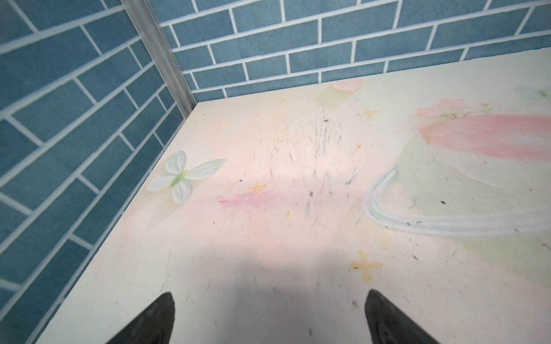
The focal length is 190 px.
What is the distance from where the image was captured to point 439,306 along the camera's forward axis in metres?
0.134

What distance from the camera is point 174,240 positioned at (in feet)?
0.716

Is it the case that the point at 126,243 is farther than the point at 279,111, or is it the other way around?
the point at 279,111

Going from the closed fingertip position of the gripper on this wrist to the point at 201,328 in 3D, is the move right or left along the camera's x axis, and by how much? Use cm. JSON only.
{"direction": "left", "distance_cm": 5.3}

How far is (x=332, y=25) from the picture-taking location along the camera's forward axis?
0.345 meters

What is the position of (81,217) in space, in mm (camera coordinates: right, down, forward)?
(-258, 37, 266)

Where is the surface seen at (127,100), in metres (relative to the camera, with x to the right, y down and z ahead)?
(-0.247, -0.145, 0.340)

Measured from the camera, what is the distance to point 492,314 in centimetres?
12.7

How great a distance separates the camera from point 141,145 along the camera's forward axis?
1.193ft

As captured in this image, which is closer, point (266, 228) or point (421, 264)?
point (421, 264)

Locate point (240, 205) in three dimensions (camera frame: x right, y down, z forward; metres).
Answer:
(-0.033, 0.020, 0.229)

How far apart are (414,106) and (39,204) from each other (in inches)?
19.60

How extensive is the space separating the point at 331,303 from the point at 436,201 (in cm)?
13.6

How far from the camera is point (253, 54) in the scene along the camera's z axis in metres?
0.395

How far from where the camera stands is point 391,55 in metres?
0.366

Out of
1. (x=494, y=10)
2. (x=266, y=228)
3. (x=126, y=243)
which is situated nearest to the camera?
(x=266, y=228)

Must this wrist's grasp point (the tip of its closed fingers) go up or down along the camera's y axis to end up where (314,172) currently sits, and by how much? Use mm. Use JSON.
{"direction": "up", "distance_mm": 68}

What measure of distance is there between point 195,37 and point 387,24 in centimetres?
35.8

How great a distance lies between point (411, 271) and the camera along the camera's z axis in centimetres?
15.1

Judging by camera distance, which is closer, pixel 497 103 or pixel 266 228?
pixel 266 228

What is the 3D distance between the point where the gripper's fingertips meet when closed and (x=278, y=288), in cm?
7.6

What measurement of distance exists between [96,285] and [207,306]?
0.133 meters

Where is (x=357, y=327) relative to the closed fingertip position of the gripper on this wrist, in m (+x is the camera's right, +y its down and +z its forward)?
(0.064, 0.041, 0.042)

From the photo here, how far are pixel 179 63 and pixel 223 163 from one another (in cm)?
29.4

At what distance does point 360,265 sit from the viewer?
16.1 cm

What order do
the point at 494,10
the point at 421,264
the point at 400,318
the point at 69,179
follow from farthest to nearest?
1. the point at 494,10
2. the point at 69,179
3. the point at 421,264
4. the point at 400,318

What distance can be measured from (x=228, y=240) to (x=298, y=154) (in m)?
0.141
